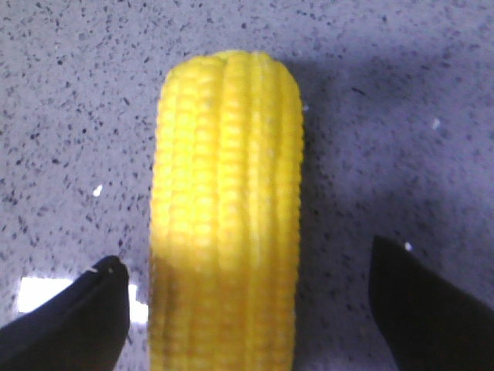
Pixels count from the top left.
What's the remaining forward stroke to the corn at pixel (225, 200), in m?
0.006 m
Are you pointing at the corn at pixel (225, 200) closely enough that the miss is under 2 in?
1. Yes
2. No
1
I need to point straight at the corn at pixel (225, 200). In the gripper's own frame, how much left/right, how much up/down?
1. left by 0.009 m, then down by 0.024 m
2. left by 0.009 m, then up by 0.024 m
2
